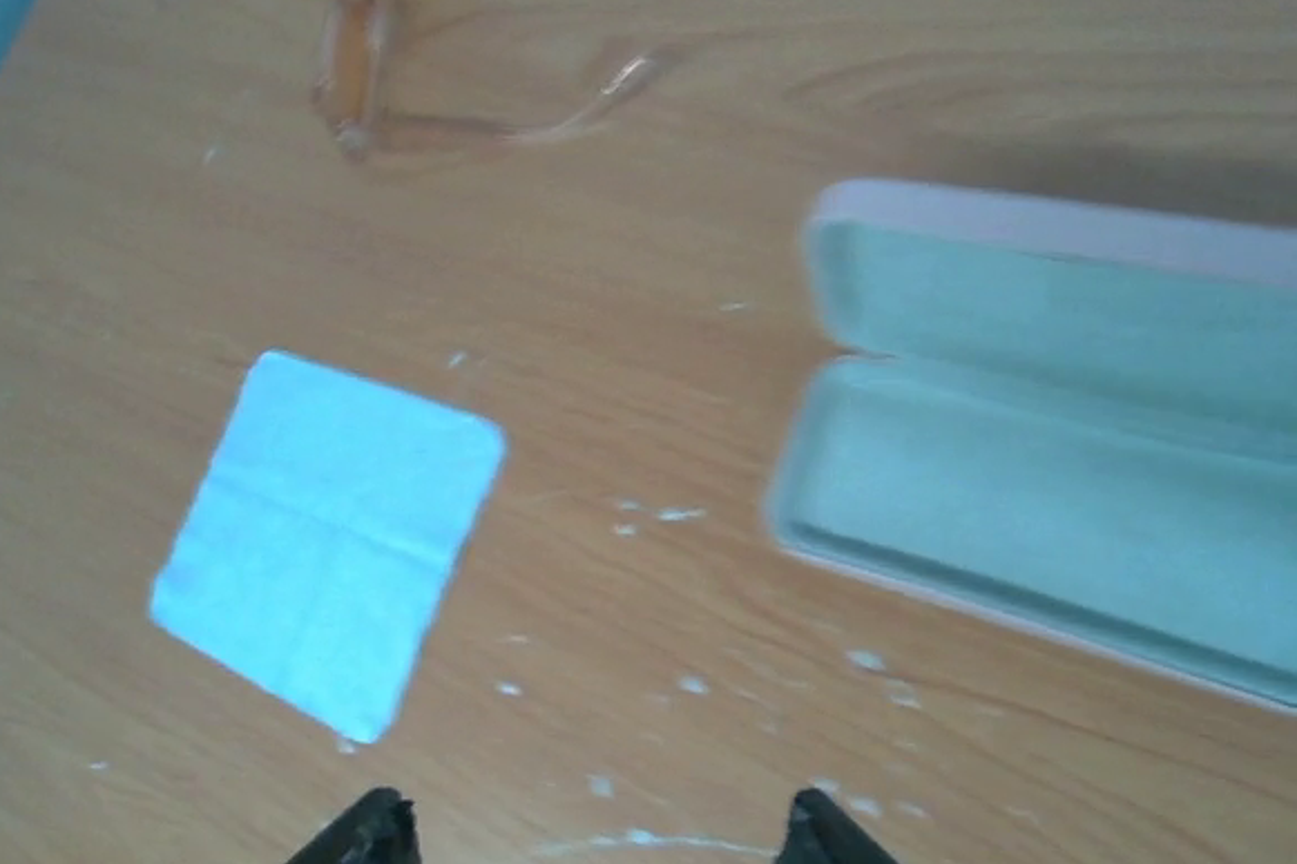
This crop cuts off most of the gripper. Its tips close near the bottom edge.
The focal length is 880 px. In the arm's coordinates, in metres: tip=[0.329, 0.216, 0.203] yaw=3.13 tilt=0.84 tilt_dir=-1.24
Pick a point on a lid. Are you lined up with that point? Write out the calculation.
Lid: at (1155, 311)
Going straight down, the gripper lands at: (820, 797)
Gap right in the image ≈ 0.095 m
Gap up in the image ≈ 0.110 m
Image right, in the arm's axes = (cos(yaw), sin(yaw)) = (cos(3.13), sin(3.13)) = (-1.000, 0.012)
Image up, in the arm's axes = (-sin(yaw), cos(yaw)) = (-0.012, -1.000)
Move = gap right · image right + gap up · image up = 0.095 · (-1.000, 0.012) + 0.110 · (-0.012, -1.000) = (-0.096, -0.109) m
Target = tip + move = (0.329, 0.216) + (-0.096, -0.109) = (0.233, 0.107) m
Length of the move = √((-0.096)² + (-0.109)²) = 0.145 m
Lined up (within 0.02 m)? 0.145 ≥ 0.02, so no
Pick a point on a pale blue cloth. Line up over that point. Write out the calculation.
Pale blue cloth: at (347, 485)
Going straight down, the gripper lands at: (820, 797)
Gap right in the image ≈ -0.182 m
Gap up in the image ≈ 0.125 m
Image right, in the arm's axes = (cos(yaw), sin(yaw)) = (cos(3.13), sin(3.13)) = (-1.000, 0.012)
Image up, in the arm's axes = (-sin(yaw), cos(yaw)) = (-0.012, -1.000)
Move = gap right · image right + gap up · image up = -0.182 · (-1.000, 0.012) + 0.125 · (-0.012, -1.000) = (0.180, -0.127) m
Target = tip + move = (0.329, 0.216) + (0.180, -0.127) = (0.509, 0.089) m
Length of the move = √(0.180² + (-0.127)²) = 0.220 m
Lined up to begin with (within 0.02 m)? 0.220 ≥ 0.02, so no
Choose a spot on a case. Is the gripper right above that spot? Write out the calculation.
Case: at (1045, 445)
Going straight down, the gripper lands at: (820, 797)
Gap right in the image ≈ 0.076 m
Gap up in the image ≈ 0.103 m
Image right, in the arm's axes = (cos(yaw), sin(yaw)) = (cos(3.13), sin(3.13)) = (-1.000, 0.012)
Image up, in the arm's axes = (-sin(yaw), cos(yaw)) = (-0.012, -1.000)
Move = gap right · image right + gap up · image up = 0.076 · (-1.000, 0.012) + 0.103 · (-0.012, -1.000) = (-0.077, -0.102) m
Target = tip + move = (0.329, 0.216) + (-0.077, -0.102) = (0.252, 0.114) m
Length of the move = √((-0.077)² + (-0.102)²) = 0.128 m
Lined up (within 0.02 m)? 0.128 ≥ 0.02, so no
